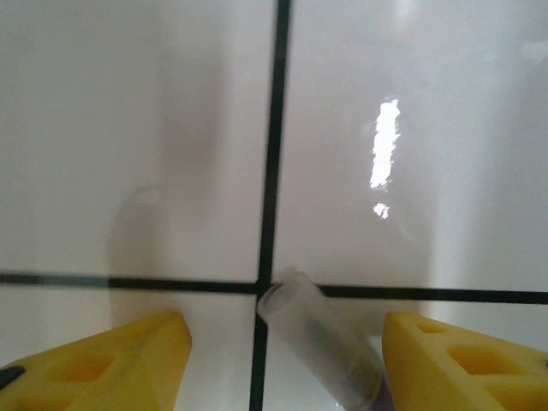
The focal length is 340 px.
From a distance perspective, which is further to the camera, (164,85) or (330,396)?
(330,396)

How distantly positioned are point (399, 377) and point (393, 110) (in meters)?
0.066

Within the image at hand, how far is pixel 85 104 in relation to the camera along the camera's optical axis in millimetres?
78

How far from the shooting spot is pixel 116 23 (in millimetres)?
75

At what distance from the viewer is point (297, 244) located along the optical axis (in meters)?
0.089

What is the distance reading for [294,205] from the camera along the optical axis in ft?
0.284

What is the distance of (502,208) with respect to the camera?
90 millimetres

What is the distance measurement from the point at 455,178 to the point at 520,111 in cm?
2.3

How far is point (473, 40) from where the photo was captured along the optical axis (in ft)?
0.265

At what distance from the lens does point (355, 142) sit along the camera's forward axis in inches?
3.32

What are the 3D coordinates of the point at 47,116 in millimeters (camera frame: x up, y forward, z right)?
(22, 78, -53)

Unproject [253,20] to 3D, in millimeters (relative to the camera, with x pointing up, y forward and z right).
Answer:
(43, 77, -5)

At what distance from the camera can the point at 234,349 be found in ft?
0.309

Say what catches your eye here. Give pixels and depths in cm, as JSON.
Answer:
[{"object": "pale tube", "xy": [318, 353], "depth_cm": 8.9}]

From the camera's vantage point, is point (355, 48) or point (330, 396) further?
point (330, 396)
